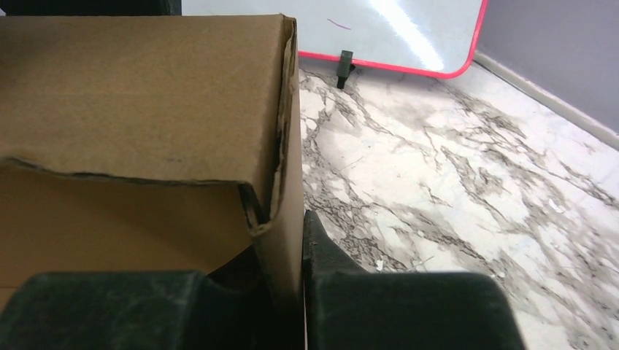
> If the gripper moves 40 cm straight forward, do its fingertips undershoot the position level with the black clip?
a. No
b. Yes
a.
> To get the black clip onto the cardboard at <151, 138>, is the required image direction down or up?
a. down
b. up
a.
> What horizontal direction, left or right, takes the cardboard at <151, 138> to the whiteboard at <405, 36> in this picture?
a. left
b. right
b.
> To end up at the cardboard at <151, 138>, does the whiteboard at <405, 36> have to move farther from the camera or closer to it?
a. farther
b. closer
b.
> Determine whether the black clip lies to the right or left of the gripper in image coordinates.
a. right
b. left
a.
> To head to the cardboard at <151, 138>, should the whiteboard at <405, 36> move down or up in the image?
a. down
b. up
a.
